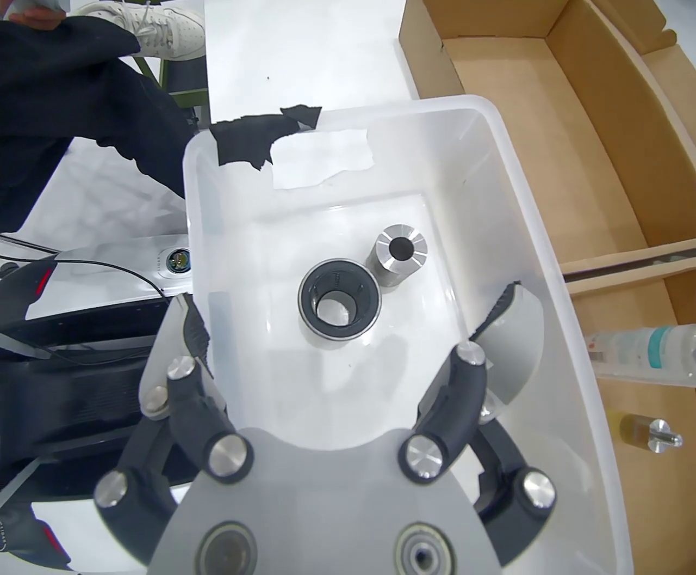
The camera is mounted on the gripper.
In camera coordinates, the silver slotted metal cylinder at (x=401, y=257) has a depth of 0.19 metres.
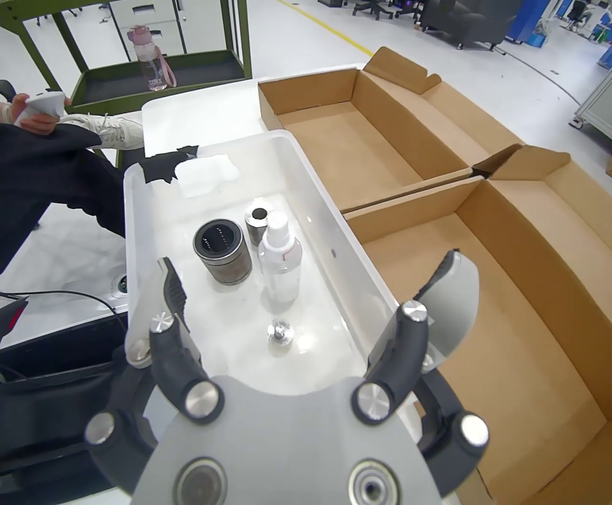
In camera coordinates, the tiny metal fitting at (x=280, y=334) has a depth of 0.21 metres.
